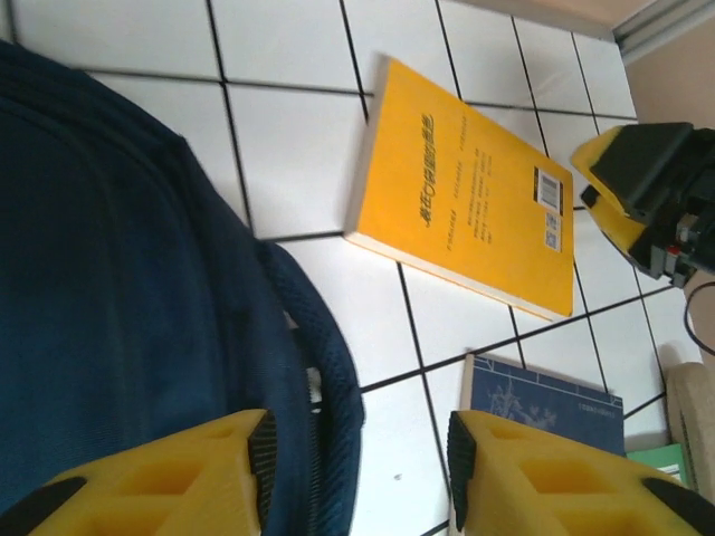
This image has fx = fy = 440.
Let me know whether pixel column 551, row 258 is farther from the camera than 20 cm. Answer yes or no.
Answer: yes
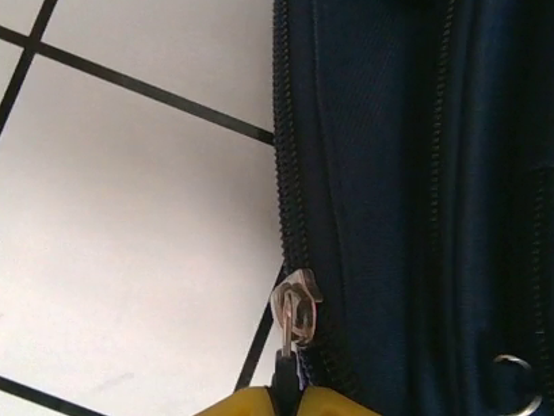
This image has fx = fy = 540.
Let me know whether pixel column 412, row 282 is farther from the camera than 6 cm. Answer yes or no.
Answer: yes
